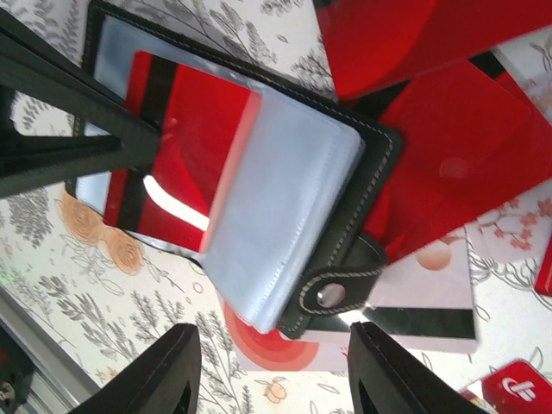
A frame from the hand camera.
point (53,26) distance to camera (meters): 0.210
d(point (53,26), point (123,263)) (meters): 0.144
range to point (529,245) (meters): 0.128
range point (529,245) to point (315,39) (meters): 0.109
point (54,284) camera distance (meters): 0.266
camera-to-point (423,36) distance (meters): 0.128
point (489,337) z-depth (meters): 0.141
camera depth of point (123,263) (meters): 0.227
